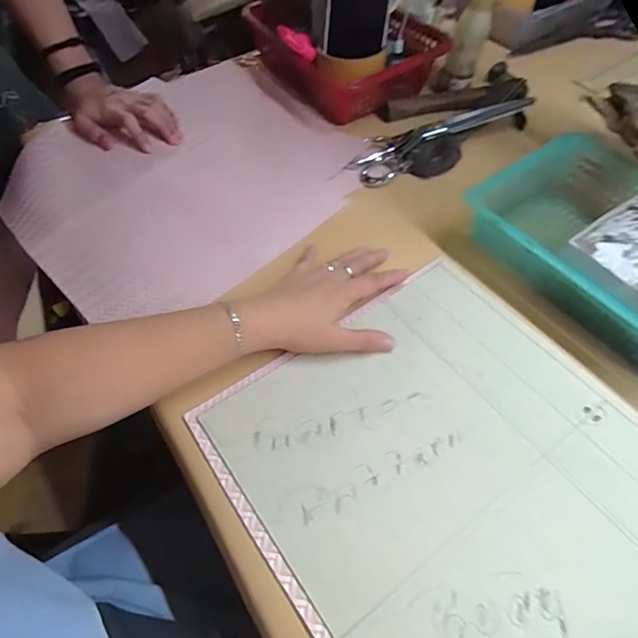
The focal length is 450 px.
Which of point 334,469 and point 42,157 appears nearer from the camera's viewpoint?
point 334,469

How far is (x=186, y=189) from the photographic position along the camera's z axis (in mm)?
510

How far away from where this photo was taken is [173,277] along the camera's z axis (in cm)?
46.4

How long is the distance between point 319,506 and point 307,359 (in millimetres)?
123

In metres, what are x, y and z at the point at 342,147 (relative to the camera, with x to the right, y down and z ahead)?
(0.026, -0.210, 0.558)

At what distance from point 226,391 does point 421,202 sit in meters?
0.31

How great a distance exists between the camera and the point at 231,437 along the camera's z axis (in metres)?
0.37

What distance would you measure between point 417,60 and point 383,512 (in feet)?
1.76

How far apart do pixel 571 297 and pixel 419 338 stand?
14.1 cm

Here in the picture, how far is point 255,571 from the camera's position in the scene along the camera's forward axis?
321 millimetres

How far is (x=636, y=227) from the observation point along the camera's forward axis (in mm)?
442

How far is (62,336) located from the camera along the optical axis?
0.32 metres

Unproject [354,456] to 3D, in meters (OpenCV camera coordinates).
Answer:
(0.027, 0.110, 0.370)

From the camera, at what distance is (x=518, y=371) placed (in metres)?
0.42

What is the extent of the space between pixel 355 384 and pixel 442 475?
98 mm

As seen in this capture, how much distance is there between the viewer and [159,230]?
19.16 inches

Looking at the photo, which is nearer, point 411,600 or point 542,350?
point 411,600

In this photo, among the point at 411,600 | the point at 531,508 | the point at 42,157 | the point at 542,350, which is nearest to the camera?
the point at 411,600

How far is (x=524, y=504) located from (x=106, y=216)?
486 mm

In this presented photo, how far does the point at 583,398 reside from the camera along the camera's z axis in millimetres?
407

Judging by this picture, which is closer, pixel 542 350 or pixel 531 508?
pixel 531 508

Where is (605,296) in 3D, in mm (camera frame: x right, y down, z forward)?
(238, -19, 409)

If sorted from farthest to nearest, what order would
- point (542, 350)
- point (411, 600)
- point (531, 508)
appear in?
point (542, 350), point (531, 508), point (411, 600)
